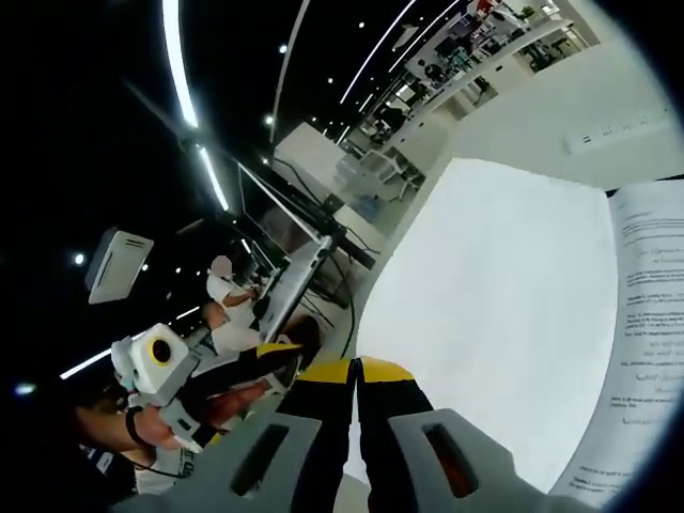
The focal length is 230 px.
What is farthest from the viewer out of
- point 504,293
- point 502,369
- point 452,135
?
point 452,135

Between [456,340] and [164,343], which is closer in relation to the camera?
[164,343]

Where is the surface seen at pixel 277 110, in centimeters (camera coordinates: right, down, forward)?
(-127.3, -262.0, 313.8)

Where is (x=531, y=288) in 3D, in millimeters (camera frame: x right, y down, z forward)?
(169, 25, 160)

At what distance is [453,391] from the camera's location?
165 mm

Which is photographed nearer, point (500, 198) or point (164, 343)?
point (164, 343)

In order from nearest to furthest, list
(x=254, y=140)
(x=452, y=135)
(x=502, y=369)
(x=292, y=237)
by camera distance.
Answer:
(x=502, y=369) → (x=292, y=237) → (x=452, y=135) → (x=254, y=140)

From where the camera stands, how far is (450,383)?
0.175m

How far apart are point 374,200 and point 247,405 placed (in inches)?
161.04

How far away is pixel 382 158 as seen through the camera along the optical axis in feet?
9.546

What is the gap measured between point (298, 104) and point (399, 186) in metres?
2.766

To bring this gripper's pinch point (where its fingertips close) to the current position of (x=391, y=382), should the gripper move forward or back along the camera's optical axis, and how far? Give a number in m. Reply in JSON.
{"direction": "back", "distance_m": 0.044}

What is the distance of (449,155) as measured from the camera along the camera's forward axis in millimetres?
599

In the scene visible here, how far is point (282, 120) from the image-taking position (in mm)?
3782

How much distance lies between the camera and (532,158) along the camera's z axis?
248mm

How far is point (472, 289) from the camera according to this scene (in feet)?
0.764

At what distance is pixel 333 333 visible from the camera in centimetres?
47.2

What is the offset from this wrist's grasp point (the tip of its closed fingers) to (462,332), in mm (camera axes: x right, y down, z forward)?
(112, 13, 81)

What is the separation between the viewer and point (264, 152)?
4060 millimetres

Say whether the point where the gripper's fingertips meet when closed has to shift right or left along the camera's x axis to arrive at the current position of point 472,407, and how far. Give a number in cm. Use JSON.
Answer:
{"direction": "right", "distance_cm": 9.7}

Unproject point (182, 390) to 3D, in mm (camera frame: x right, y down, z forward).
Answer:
(-167, 128, 149)

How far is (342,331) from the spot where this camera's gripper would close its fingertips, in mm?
334

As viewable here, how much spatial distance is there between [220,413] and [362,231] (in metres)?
1.867

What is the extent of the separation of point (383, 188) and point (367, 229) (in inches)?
67.30

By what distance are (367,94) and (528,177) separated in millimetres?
5338

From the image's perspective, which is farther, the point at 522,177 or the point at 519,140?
the point at 519,140

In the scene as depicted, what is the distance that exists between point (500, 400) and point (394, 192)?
11.350 ft
